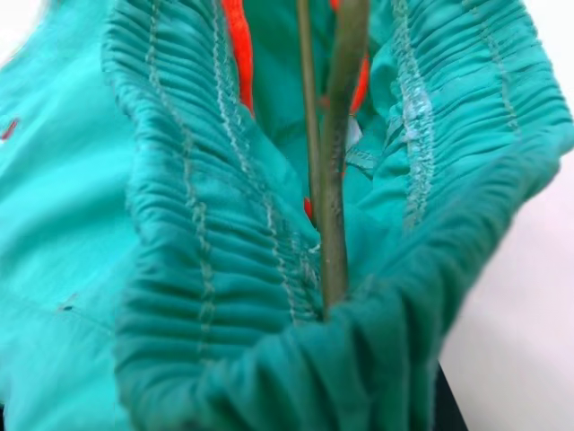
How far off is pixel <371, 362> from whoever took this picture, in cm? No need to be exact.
7

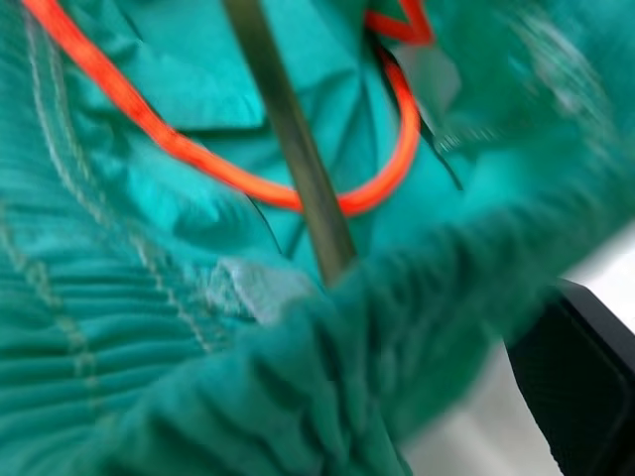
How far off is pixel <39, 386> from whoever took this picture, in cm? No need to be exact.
8

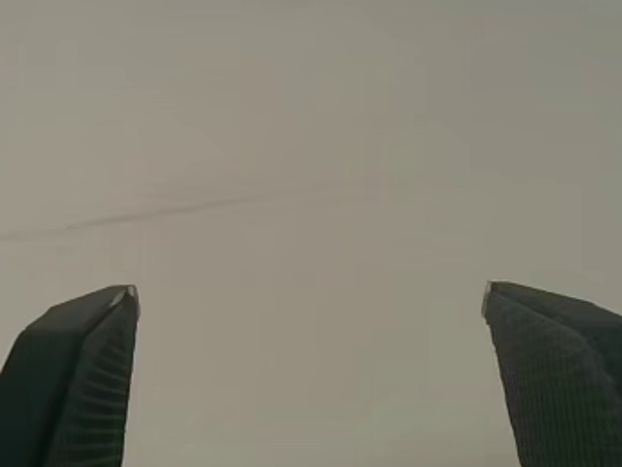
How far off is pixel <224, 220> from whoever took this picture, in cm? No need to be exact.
25

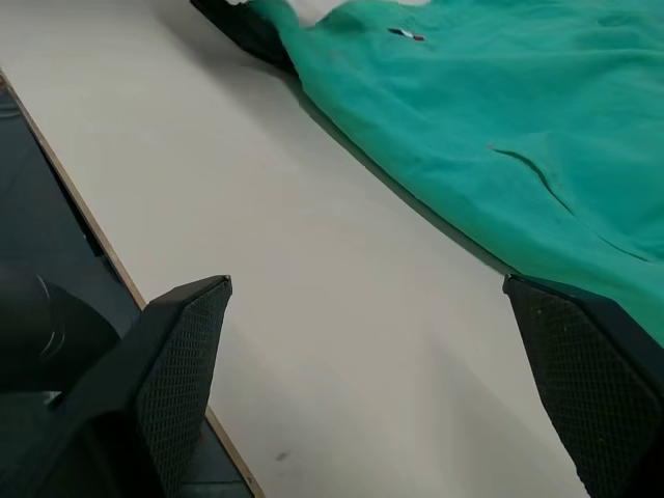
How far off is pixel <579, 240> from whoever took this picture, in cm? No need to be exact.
17

